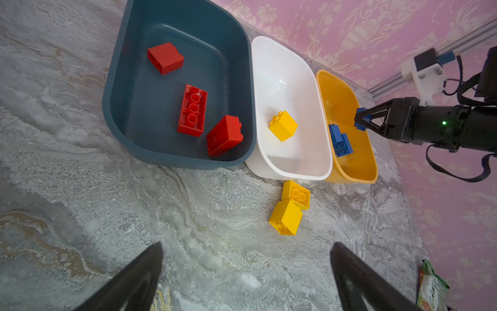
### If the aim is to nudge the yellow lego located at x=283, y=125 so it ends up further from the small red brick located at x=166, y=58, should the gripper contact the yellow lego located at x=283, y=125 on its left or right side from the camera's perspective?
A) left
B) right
A

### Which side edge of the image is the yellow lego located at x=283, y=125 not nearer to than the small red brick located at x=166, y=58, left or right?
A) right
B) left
B

